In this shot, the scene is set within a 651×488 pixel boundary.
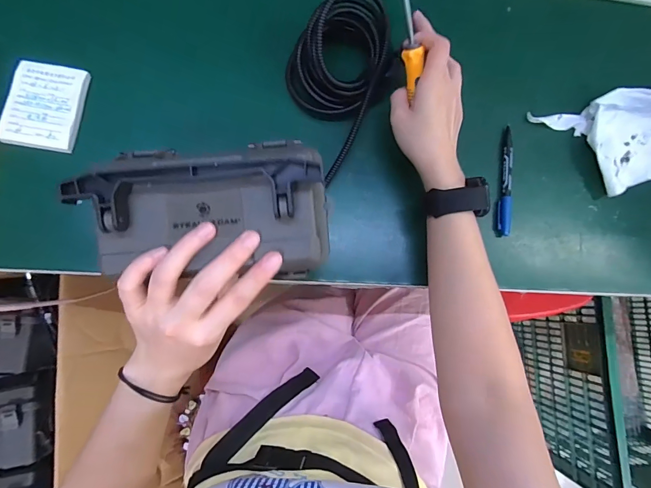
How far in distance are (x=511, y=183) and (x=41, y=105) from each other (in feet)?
1.664

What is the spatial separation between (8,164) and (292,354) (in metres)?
0.389

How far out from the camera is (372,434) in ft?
1.418

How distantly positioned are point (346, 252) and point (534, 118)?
0.931 feet

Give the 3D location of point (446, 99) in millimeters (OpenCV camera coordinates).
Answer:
(120, -141, 353)

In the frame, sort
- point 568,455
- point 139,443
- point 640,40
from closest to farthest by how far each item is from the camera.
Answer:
point 139,443 → point 640,40 → point 568,455

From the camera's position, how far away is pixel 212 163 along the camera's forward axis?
25.5 cm

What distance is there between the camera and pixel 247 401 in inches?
18.39

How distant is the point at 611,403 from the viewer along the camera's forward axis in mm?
691

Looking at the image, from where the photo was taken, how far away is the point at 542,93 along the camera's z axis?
445 millimetres

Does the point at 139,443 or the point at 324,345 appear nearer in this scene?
the point at 139,443

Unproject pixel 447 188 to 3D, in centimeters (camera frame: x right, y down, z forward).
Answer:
(11.8, -5.4, 34.7)

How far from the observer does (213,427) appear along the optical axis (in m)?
0.454

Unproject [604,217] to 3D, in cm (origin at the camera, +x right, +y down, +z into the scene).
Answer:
(33.8, -3.2, 42.3)

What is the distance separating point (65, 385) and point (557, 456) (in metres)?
1.021

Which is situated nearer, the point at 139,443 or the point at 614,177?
the point at 139,443

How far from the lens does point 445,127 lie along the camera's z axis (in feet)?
1.156

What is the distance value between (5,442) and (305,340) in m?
0.450

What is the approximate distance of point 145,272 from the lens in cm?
26.4

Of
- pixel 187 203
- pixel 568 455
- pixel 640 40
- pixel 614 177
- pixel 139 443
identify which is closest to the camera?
pixel 187 203

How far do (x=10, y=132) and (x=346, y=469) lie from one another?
0.482 metres

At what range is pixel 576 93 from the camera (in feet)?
1.474
